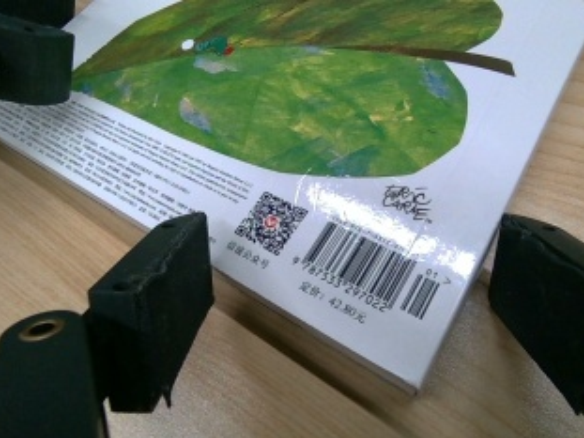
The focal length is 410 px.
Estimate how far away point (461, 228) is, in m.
0.089
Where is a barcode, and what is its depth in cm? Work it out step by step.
Position in the image: (346, 254)
Edge pixels: (316, 239), (402, 285)
Size in pixels = √((402 - 316)² + (285 - 239)²) = 98 px
Real size ≈ 2.2 cm
Depth = focal length × real size / size in pixels = 410 × 2.2 / 98 = 9.2 cm
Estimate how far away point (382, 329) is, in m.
0.083
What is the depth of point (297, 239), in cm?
9.4
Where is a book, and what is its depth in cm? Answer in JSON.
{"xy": [333, 121], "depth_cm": 10.7}
